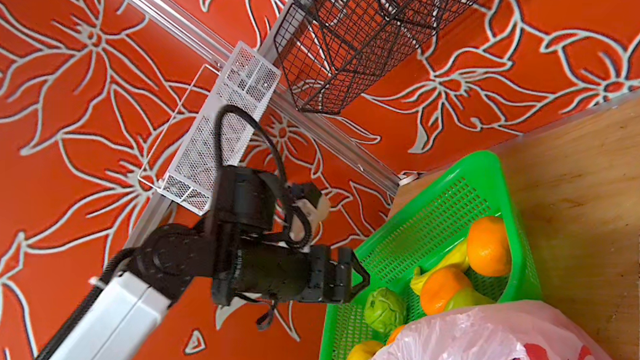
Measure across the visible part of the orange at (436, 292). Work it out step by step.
Actual size ≈ 7.1 cm
Edges: (421, 306), (461, 271)
Apparent size = √((461 - 421)² + (306 - 271)²) = 53 px
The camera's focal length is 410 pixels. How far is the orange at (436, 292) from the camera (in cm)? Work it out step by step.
Depth = focal length · actual size / apparent size = 410 · 7.1 / 53 = 54.9 cm
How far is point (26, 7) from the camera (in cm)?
67.4
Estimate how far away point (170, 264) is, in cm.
39.7
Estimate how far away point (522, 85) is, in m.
0.618
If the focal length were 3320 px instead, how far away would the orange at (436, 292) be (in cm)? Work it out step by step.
Depth = focal length · actual size / apparent size = 3320 · 7.1 / 53 = 444.8 cm
